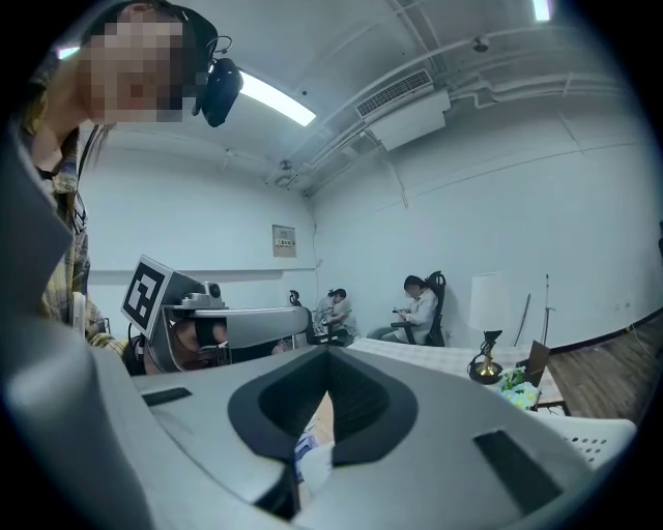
Input: If you measured from the camera, how much farther would the spot at 420,147 be than the spot at 364,347?
Output: 2.2 feet more distance.
Input: is the spot at 398,142 further away than 9 feet from cam
Output: no
Input: Estimate depth: the spot at 401,145.
Output: 5.3 feet from the camera.
Input: Report the depth value at the spot at 279,234.
Output: Looks like 7.2 feet.
Input: Is the camera more than 14 feet away from the spot at 283,262?
Output: no
